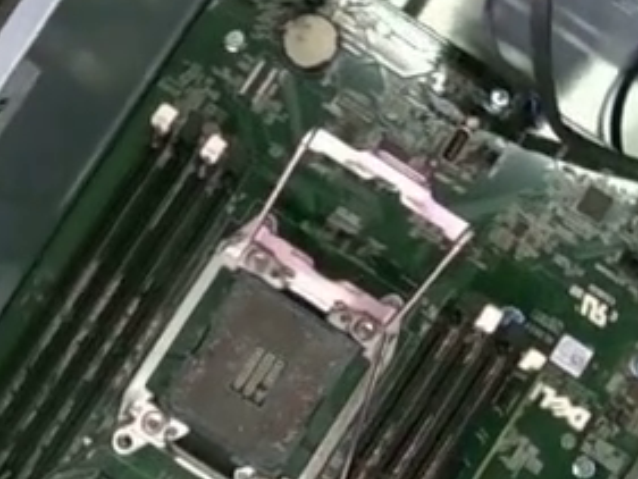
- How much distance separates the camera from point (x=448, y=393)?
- Depth: 33.0 cm.
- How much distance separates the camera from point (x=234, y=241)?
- Depth: 32.8 cm.
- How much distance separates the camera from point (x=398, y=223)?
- Depth: 33.7 cm.
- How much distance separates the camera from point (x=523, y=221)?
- Depth: 34.0 cm.
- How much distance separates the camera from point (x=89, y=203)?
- Depth: 32.9 cm.
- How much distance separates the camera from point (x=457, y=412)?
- Depth: 33.0 cm.
